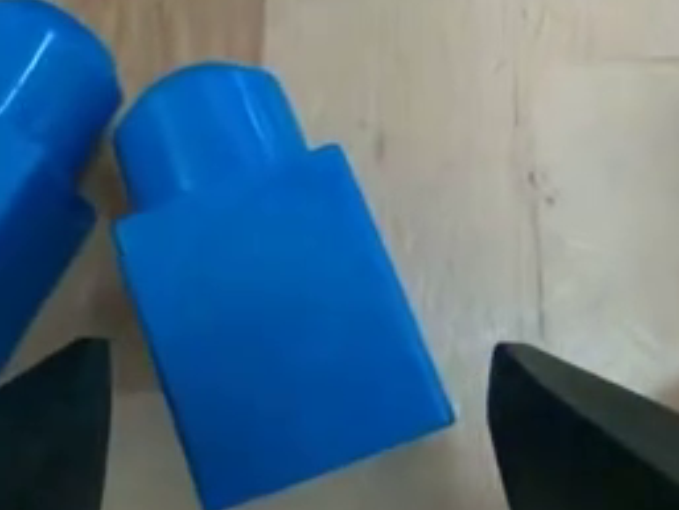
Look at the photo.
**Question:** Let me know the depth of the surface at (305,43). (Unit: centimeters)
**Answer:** About 14.6 centimeters

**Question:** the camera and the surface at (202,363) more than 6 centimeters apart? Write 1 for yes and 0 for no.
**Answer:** 1

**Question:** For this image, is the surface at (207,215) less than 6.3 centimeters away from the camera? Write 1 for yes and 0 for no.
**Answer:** 0

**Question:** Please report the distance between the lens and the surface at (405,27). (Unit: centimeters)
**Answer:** About 14.7 centimeters

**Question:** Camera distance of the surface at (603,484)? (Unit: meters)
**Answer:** About 0.084 meters

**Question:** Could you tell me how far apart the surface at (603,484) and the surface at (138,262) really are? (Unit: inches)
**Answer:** About 2.2 inches

